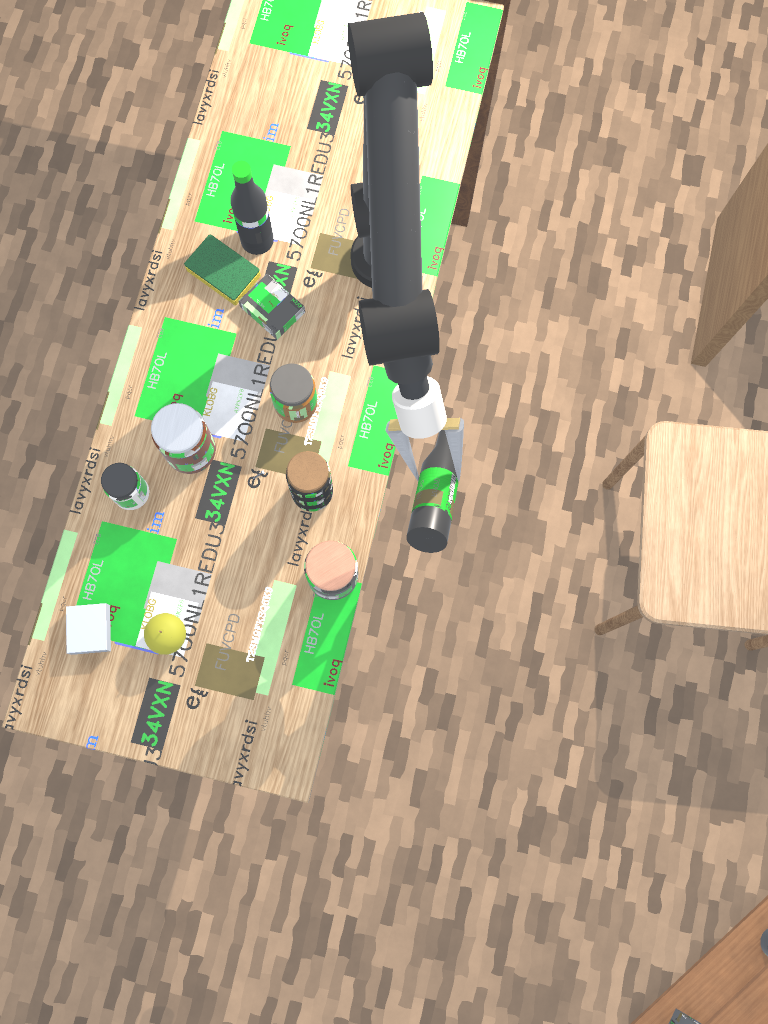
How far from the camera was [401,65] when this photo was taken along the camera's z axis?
1.198 m

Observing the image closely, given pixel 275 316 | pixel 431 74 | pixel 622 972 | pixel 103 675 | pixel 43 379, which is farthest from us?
pixel 43 379

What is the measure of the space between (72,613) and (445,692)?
3.664 feet

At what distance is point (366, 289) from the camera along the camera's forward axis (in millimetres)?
1794

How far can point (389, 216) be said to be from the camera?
1238mm

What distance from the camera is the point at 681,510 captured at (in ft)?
6.970

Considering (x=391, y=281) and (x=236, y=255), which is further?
(x=236, y=255)

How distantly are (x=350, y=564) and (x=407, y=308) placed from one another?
18.64 inches

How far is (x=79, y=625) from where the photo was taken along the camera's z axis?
5.346ft

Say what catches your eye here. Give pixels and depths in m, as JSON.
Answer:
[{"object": "jar", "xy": [293, 393], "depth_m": 1.646}]

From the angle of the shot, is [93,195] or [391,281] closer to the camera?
[391,281]

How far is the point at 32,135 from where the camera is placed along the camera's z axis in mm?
2807

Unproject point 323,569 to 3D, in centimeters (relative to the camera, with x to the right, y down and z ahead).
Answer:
(-9.5, 9.1, 157.8)

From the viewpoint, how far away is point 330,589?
157.2 cm

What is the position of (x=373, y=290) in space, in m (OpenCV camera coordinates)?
(-0.013, -0.283, 1.280)

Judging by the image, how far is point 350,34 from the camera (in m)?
1.204

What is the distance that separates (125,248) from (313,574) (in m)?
1.540

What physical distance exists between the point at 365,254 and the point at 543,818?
143.4 cm
